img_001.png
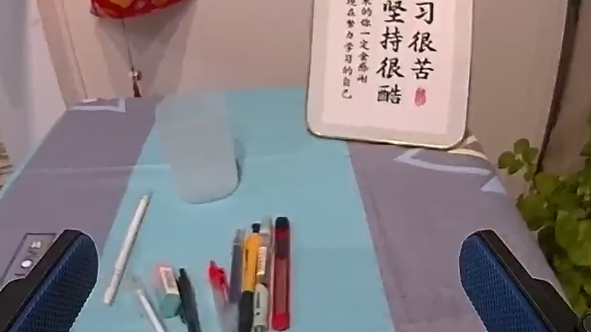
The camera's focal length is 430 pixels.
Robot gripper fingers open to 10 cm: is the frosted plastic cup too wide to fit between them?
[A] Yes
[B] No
[B]
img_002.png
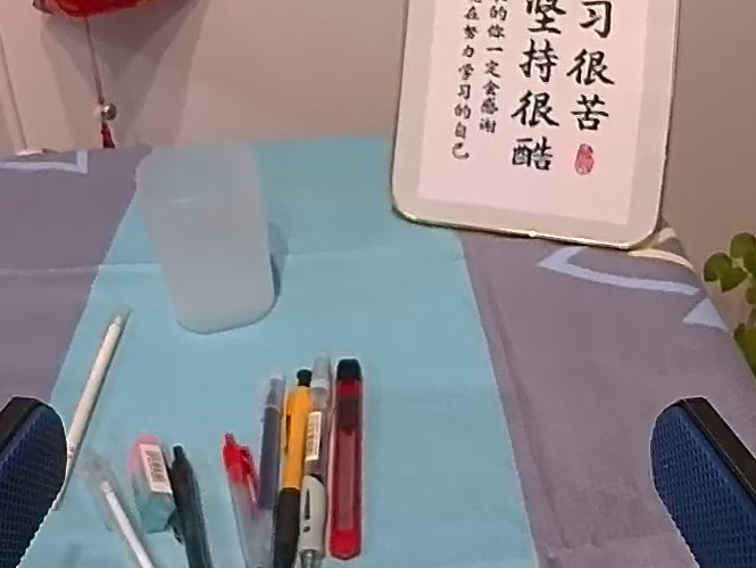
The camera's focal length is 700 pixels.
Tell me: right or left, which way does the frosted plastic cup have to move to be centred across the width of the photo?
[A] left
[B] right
[B]
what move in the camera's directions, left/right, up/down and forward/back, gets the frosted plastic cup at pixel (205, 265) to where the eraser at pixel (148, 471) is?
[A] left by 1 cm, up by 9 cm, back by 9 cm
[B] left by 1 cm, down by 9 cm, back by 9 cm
[B]
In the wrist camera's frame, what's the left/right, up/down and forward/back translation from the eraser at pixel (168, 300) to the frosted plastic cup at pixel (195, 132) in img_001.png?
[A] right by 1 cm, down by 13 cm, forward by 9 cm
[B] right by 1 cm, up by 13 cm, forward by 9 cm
[B]
